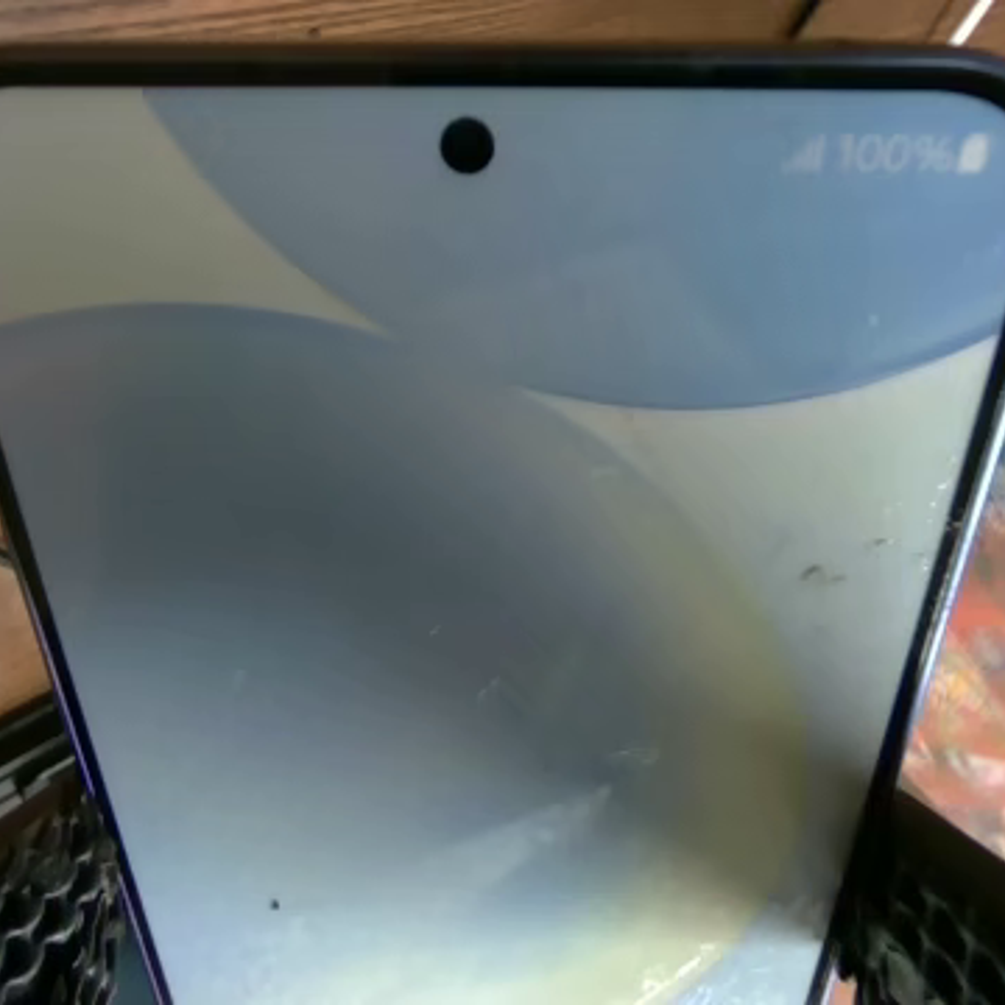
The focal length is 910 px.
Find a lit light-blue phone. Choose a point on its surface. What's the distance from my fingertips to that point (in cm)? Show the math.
Where the fingertips would meet: pixel (493, 825), depth ≈ 9.5 cm
Lit light-blue phone: pixel (473, 531), depth ≈ 7.4 cm
Ahead = object depth − fingertip depth = 7.4 − 9.5 = -2.1 cm
Right of the fingertips ≈ -0.1 cm
Down from the fingertips ≈ -3.1 cm
Total distance = √(ahead² + right² + down²) = √((-2.1)² + (-0.1)² + (-3.1)²) = 3.7 cm
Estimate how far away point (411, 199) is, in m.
0.06
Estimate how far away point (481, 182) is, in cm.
6.1
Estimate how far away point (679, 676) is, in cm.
8.1
